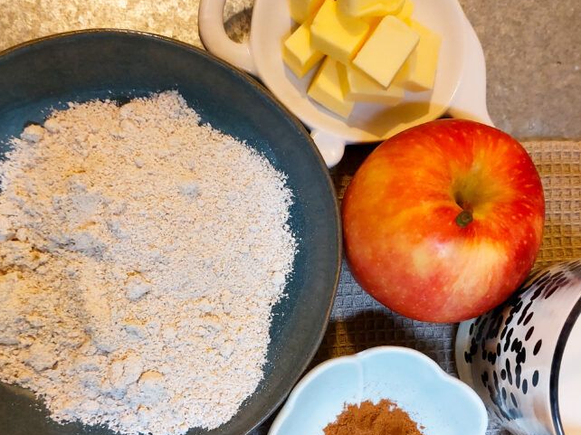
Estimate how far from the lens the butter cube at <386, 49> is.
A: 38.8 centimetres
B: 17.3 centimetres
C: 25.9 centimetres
C
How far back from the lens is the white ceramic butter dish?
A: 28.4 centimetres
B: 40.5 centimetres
A
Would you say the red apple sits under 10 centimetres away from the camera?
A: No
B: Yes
A
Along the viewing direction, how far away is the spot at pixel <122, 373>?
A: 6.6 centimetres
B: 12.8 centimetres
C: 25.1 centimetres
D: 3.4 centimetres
C
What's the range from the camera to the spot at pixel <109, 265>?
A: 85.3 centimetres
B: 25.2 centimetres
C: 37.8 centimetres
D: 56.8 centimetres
B
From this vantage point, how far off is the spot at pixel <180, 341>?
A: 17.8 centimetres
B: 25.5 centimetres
B
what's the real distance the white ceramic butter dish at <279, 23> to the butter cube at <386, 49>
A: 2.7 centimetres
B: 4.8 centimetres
B
